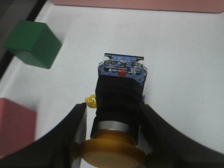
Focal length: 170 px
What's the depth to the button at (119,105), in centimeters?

10.7 centimeters.

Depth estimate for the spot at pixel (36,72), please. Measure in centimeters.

27.2 centimeters.

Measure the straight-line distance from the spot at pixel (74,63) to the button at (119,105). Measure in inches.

6.9 inches.

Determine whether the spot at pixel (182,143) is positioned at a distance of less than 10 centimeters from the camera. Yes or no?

Yes.

